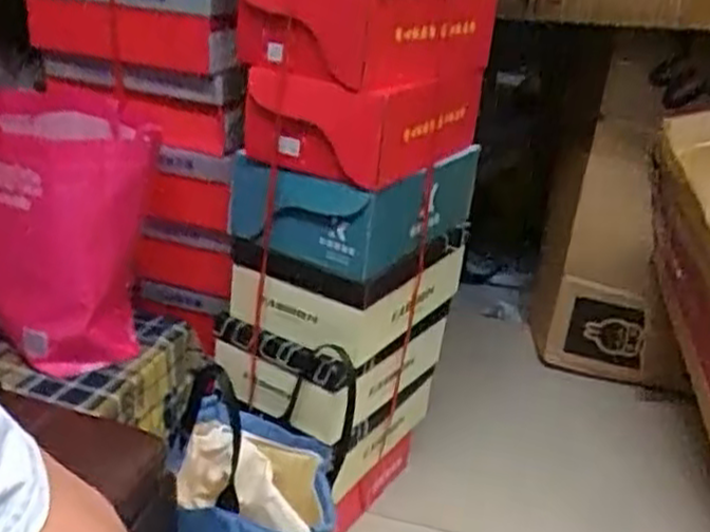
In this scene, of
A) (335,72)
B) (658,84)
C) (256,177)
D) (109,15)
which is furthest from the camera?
(658,84)

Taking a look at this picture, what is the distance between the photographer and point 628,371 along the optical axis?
160.0 cm

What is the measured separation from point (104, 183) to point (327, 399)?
0.395 metres

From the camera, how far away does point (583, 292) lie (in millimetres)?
1558

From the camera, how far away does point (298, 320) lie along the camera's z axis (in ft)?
3.450

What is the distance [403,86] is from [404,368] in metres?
0.444

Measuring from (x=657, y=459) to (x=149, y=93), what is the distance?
1.099 metres

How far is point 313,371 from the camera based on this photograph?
3.456ft

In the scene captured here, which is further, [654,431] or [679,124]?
[654,431]

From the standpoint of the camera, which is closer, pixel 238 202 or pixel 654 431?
pixel 238 202

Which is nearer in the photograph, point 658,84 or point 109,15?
point 109,15

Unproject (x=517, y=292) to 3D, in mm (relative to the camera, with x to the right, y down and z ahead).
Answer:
(425, 71, 2080)

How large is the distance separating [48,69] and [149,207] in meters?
0.264

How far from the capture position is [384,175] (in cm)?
110.6

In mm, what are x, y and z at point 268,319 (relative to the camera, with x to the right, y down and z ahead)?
(-118, 73, 1079)

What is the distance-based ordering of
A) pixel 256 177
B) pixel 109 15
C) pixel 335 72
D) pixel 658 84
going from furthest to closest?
pixel 658 84 > pixel 109 15 > pixel 256 177 > pixel 335 72

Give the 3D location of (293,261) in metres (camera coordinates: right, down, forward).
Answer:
(-0.082, -0.006, 1.043)

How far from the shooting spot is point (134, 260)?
1286mm

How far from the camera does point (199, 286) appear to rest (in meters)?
1.220

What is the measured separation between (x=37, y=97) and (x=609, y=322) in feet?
3.660

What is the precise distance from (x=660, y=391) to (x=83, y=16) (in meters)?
1.245

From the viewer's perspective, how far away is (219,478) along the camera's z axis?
3.331ft

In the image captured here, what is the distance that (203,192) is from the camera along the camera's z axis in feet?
3.767
